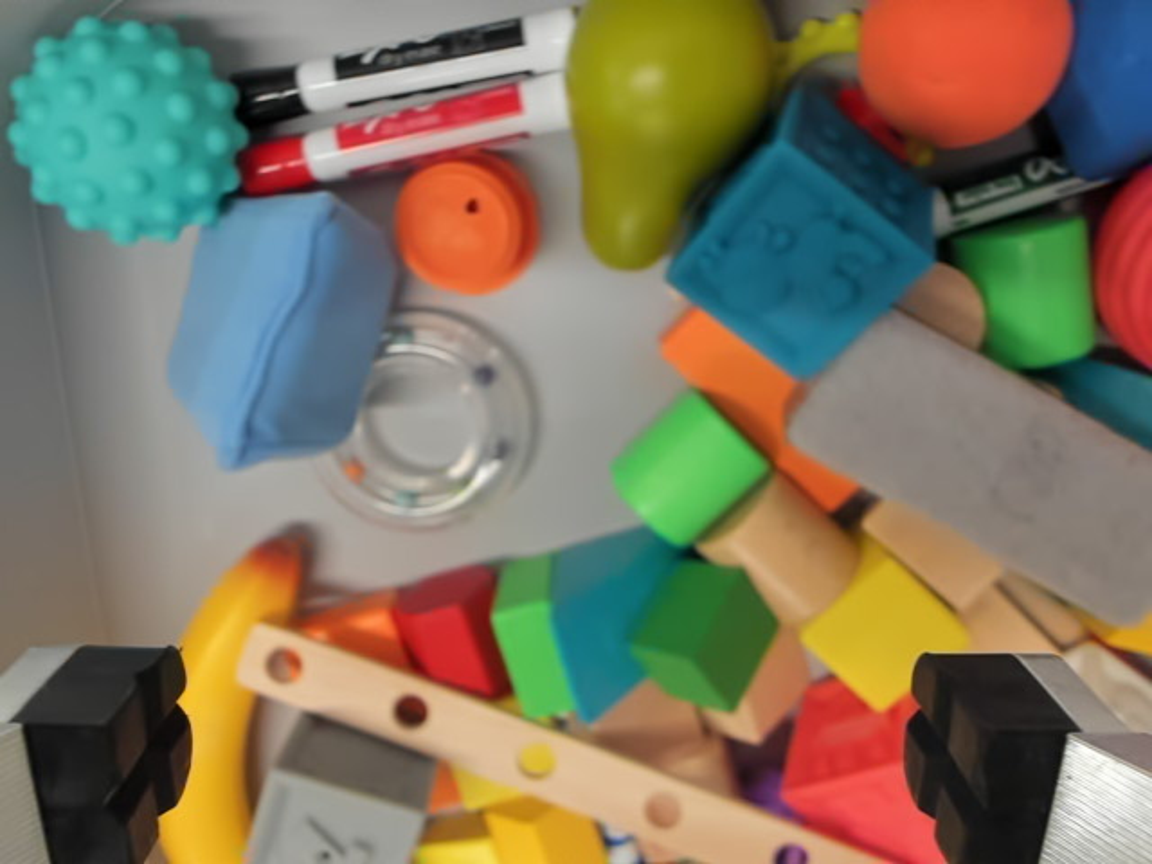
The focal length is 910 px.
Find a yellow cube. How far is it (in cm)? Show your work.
Pixel: (870, 638)
Edge pixels: (837, 674), (922, 583)
Size in the image = sqrt((922 - 837)^2 + (674 - 583)^2) = 125 px
Physical size ≈ 4.6 cm
Distance = focal length * physical size / size in the image = 910 * 4.6 / 125 = 33.5 cm
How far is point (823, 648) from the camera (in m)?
0.33
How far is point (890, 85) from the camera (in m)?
0.27
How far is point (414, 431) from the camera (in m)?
0.35
